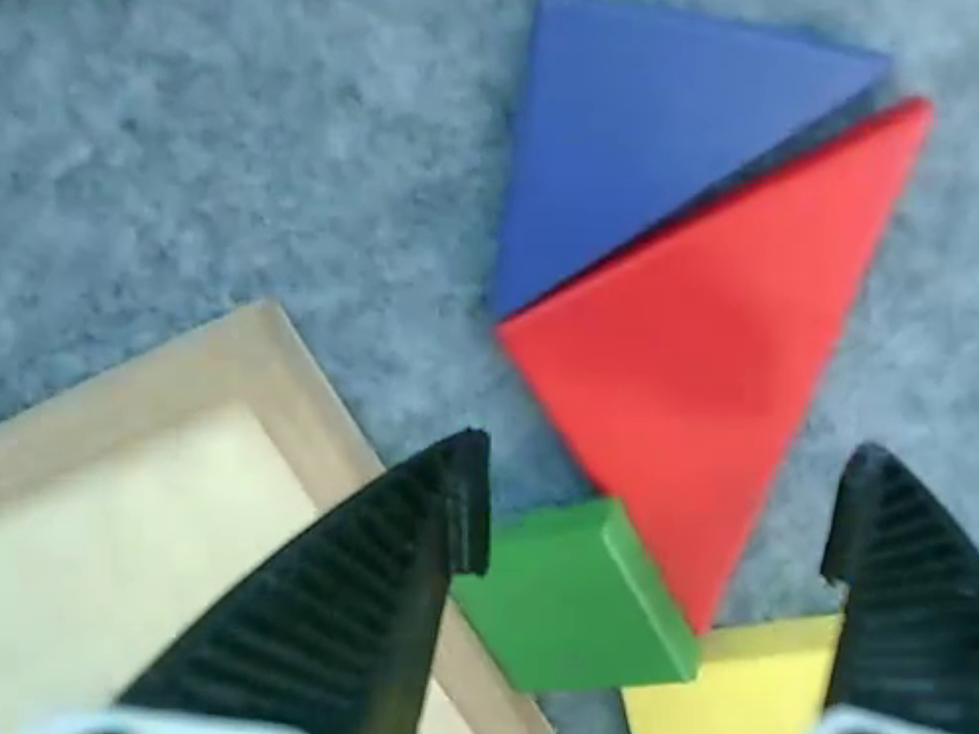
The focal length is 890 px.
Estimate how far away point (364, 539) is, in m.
0.098
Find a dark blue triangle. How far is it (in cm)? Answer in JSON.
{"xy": [652, 131], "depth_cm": 11.9}
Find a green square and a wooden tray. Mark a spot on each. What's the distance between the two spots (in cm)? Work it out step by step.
Green square: pixel (573, 598), depth ≈ 14.5 cm
Wooden tray: pixel (131, 411), depth ≈ 13.8 cm
Gap in the image plane ≈ 7.5 cm
Depth gap = 14.5 - 13.8 = 0.7 cm
Straight-line distance = √(gap in the image plane² + depth gap²) = √(7.5² + 0.7²) = 7.5 cm
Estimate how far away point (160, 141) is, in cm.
13.2
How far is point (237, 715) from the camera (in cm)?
7.7
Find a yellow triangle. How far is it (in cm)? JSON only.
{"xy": [731, 695], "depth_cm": 15.7}
